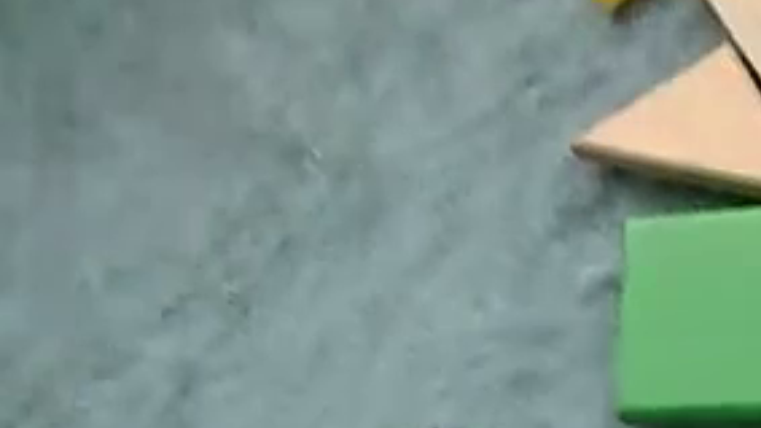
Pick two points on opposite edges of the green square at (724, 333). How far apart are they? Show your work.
Real span ~ 3.6 cm
Opposite edges: (724, 211), (724, 421)
Apparent span = 421 - 211 = 210 px
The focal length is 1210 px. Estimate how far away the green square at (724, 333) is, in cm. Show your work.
Distance = focal length * real span / apparent span = 1210 * 3.6 / 210 = 20.7 cm
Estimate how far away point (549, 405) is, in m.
0.22
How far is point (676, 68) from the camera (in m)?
0.23
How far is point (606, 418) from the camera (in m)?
0.21
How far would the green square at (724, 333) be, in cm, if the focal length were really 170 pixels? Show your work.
Distance = focal length * real span / apparent span = 170 * 3.6 / 210 = 2.9 cm
